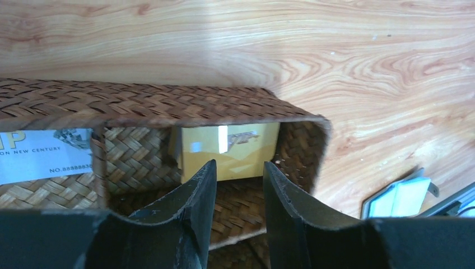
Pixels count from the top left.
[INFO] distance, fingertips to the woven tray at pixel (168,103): 5.7 cm
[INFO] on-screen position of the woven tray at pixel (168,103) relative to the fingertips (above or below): above
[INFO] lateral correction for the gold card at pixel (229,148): 0.9 cm left
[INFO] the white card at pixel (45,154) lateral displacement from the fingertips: 12.7 cm left
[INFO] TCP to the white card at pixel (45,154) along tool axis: 0.9 cm
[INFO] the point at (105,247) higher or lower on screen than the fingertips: lower
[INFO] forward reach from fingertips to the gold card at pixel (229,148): 4.1 cm
